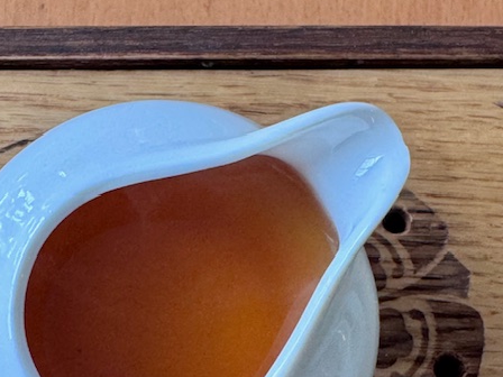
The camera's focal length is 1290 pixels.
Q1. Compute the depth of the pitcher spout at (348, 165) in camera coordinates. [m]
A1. 0.247 m

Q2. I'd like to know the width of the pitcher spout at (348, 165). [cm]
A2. 2.5 cm

